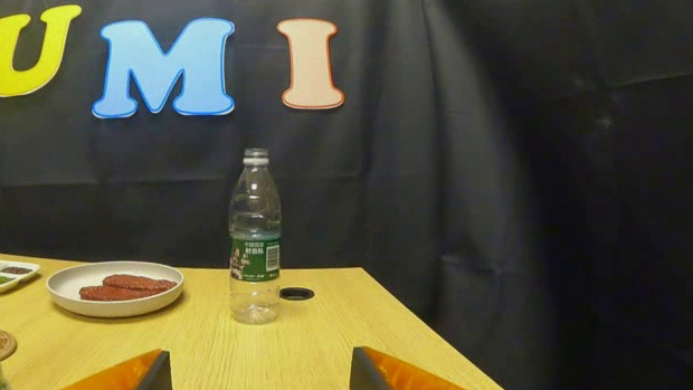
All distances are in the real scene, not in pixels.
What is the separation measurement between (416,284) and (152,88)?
0.858 metres

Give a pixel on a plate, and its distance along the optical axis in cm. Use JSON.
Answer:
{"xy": [116, 287], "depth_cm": 41.8}

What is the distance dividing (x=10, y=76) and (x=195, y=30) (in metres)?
0.562

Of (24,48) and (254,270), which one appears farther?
(24,48)

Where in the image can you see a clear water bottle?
(254, 237)

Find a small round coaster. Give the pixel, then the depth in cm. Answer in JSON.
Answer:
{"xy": [1, 344], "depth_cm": 20.9}

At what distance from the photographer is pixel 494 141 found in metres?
0.800

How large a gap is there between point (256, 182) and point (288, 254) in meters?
0.514

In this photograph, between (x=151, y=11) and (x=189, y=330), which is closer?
(x=189, y=330)

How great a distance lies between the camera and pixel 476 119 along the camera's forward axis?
825mm

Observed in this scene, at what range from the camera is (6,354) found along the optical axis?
195 mm

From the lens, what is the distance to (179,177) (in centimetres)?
80.1

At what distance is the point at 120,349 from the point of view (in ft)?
0.905

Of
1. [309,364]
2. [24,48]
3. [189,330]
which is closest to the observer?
[309,364]

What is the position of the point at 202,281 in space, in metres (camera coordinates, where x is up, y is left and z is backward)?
(-0.171, 0.242, -0.578)

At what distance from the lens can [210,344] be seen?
1.061 feet

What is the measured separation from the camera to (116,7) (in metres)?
0.725

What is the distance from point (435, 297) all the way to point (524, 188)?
1.221ft

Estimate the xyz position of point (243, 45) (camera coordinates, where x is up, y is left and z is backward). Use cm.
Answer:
(44.5, 24.4, -84.1)

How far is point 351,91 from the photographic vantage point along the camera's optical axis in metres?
0.923
